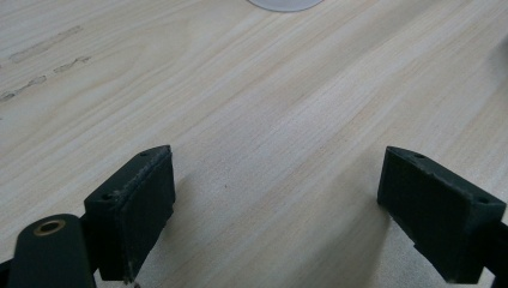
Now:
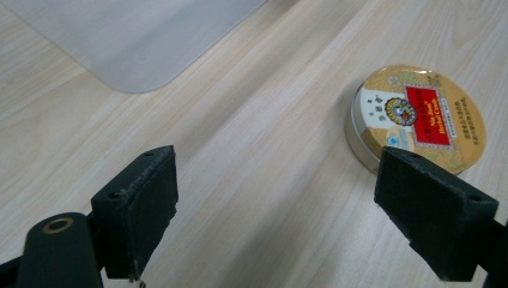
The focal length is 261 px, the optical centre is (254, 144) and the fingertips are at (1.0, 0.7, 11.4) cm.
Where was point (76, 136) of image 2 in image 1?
[221, 39]
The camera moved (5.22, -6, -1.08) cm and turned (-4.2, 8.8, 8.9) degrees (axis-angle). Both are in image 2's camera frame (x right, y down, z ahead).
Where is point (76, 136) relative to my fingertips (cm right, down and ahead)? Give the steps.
Same point in image 1: (221, 39)
Lens distortion: small
Corrected for the turn = (221, 39) rotated by (4.2, -8.8, -8.9) degrees = (159, 22)
Shift in y = 22 - 136 = -114 px
Pixels from centre = 22 - 144 = -122 px
Depth = (focal length × move down - pixels from centre × move ahead) / shift = (261 × (-6) - (-122) × (-1.08)) / (-114) = (-1566 - 131.76) / (-114) = -1697.76 / (-114) = 14.9 cm
Right of the camera = (x - centre x) × depth / focal length = (76 - 254) × 14.9 / 261 = -10.2 cm
Down from the camera = (y - centre y) × depth / focal length = (136 - 144) × 14.9 / 261 = -0.5 cm
From the fingertips = (right, down, depth) - fingertips = (-10.2, -0.5, 14.9) - (1.0, 0.7, 11.4) = (-11.2, -1.2, 3.5) cm
Between the fingers? no
